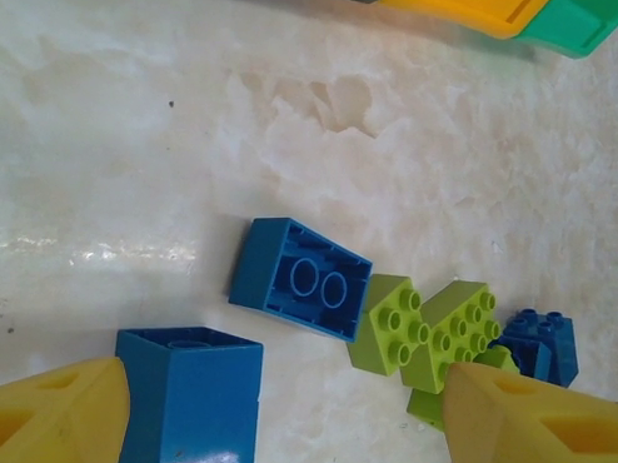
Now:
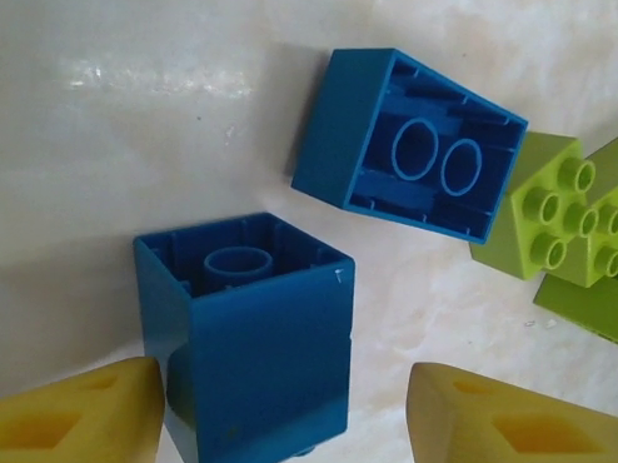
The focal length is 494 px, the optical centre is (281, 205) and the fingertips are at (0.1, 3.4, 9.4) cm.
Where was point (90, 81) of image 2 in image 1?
[114, 232]
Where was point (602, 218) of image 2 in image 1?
[436, 339]
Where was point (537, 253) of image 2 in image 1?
[392, 354]
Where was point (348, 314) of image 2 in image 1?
[257, 383]
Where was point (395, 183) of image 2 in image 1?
[294, 299]
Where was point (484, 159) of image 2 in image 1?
[348, 286]
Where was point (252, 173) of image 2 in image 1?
[202, 294]
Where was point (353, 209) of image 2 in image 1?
[269, 311]
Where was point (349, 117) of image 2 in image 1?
[265, 256]
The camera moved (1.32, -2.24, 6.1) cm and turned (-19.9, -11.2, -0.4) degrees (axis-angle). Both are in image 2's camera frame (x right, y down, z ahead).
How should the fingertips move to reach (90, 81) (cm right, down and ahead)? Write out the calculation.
Match in image 1: (114, 232)
Lens distortion: small
Without the rotation = (114, 232) rotated by (19.9, 11.2, 0.4) degrees = (213, 58)
Shift in x = 213 - 90 = 123 px
Pixels from centre = 213 - 281 = -68 px
Depth = (focal length · move right - pixels from centre · move ahead) / shift = (494 · 1.32 - (-68) · 6.1) / 123 = (652.08 - (-414.8)) / 123 = 1066.88 / 123 = 8.7 cm
Right of the camera = (x - centre x) · depth / focal length = (90 - 281) · 8.7 / 494 = -3.4 cm
Down from the camera = (y - centre y) · depth / focal length = (81 - 205) · 8.7 / 494 = -2.2 cm
Offset = (right, down, depth) - fingertips = (-3.4, -2.2, 8.7) - (0.1, 3.4, 9.4) = (-3.5, -5.6, -0.7) cm
Is that point where the fingertips would close? no
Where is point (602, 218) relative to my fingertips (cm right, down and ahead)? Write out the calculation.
Match in image 1: (436, 339)
Lens distortion: small
Without the rotation = (436, 339) rotated by (19.9, 11.2, 0.4) degrees = (543, 169)
Shift in x = 543 - 602 = -59 px
Pixels from centre = 543 - 281 = 262 px
Depth = (focal length · move right - pixels from centre · move ahead) / shift = (494 · 1.32 - 262 · 6.1) / (-59) = (652.08 - 1598.2) / (-59) = -946.12 / (-59) = 16.0 cm
Right of the camera = (x - centre x) · depth / focal length = (602 - 281) · 16.0 / 494 = 10.4 cm
Down from the camera = (y - centre y) · depth / focal length = (218 - 205) · 16.0 / 494 = 0.4 cm
Offset = (right, down, depth) - fingertips = (10.4, 0.4, 16.0) - (0.1, 3.4, 9.4) = (10.3, -3.0, 6.6) cm
Is that point where the fingertips would close? no
